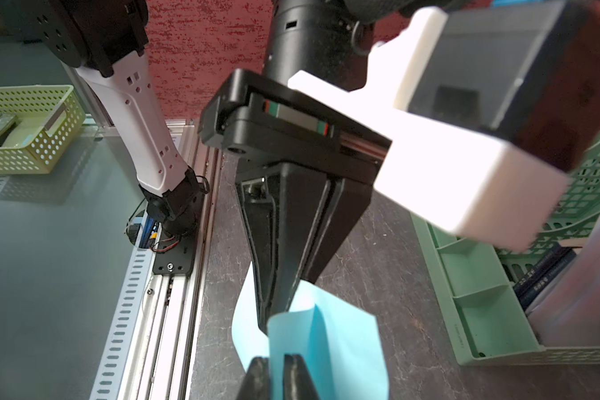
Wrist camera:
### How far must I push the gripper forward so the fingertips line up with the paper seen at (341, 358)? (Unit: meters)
0.008 meters

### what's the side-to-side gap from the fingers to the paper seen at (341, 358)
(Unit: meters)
right 0.023 meters

